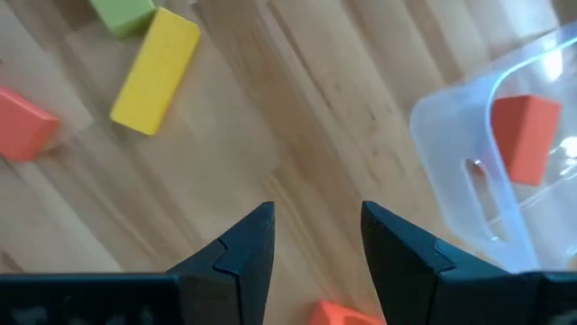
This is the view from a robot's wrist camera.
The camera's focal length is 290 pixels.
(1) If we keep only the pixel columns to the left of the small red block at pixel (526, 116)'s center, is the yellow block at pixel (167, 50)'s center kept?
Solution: Yes
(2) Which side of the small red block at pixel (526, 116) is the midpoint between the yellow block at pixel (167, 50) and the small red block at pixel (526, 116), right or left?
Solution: Left
